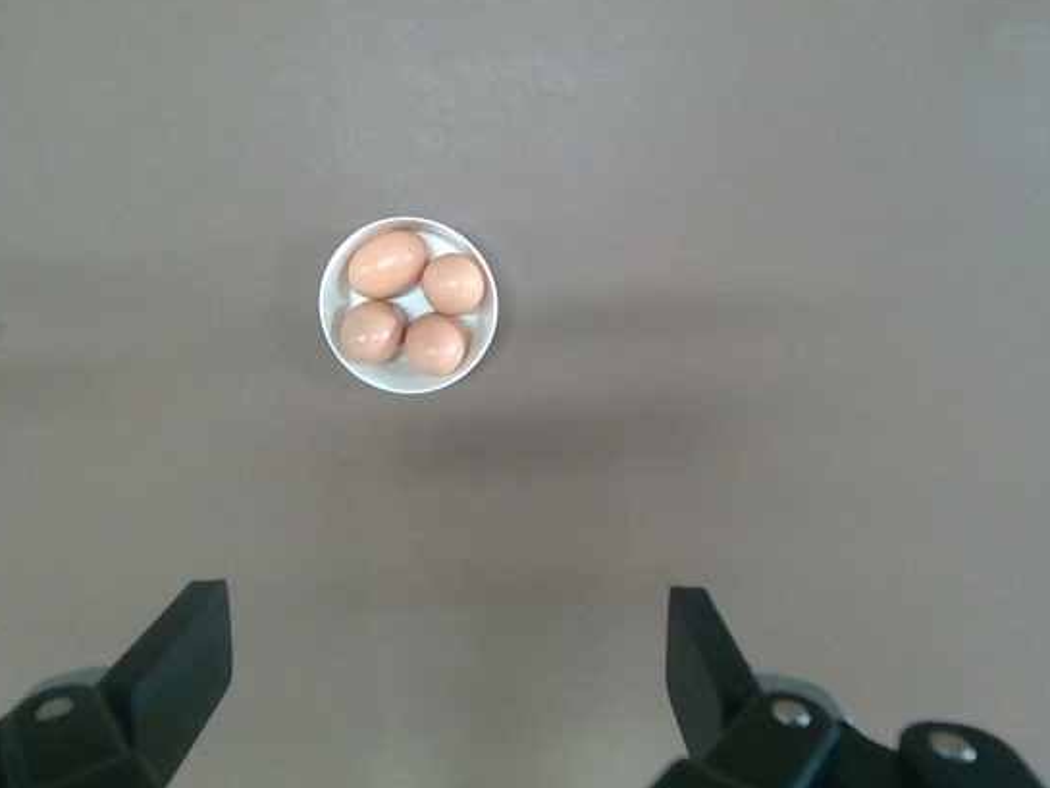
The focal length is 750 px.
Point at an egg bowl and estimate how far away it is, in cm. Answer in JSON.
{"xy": [395, 376], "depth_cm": 51.5}
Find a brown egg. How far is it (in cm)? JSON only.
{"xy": [388, 264], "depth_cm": 50.0}
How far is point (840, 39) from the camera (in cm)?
50.8
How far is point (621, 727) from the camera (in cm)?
61.1
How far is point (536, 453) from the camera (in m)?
0.57
